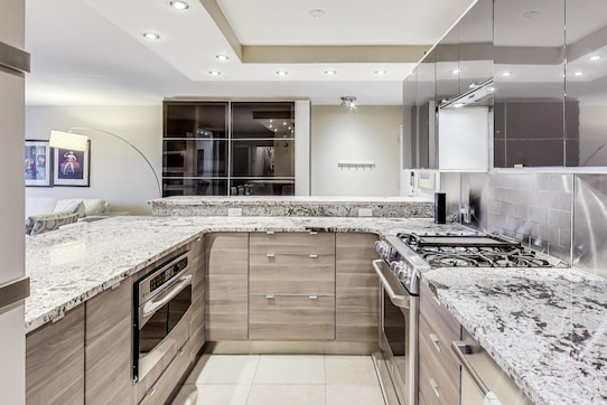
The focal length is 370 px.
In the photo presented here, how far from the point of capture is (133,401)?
5.04 feet

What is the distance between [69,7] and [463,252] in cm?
296

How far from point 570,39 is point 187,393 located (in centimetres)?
247

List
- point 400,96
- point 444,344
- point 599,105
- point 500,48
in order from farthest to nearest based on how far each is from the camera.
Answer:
point 400,96, point 500,48, point 444,344, point 599,105

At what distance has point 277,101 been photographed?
5471 millimetres

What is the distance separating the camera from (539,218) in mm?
1836

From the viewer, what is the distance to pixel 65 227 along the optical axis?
2.45m

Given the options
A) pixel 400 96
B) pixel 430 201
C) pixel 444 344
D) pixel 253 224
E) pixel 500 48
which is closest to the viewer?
pixel 444 344

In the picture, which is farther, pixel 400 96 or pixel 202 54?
pixel 400 96

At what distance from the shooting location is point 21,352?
0.74 meters

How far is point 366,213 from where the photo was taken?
3.30 meters

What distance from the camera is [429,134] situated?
8.74 feet

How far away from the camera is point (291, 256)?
2657 mm

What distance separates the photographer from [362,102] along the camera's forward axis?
18.9 feet

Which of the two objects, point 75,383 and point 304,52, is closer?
point 75,383

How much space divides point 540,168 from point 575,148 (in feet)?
0.68

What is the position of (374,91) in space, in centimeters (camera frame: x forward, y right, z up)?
(484, 91, 145)

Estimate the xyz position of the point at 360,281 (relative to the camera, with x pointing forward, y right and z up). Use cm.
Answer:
(265, 40, -56)

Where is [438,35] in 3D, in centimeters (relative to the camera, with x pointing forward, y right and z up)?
(318, 114, 142)

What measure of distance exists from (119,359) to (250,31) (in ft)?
8.55

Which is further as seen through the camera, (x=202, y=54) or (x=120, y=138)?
(x=120, y=138)

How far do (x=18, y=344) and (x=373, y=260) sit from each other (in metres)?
2.18

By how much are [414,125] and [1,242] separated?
2.87 metres
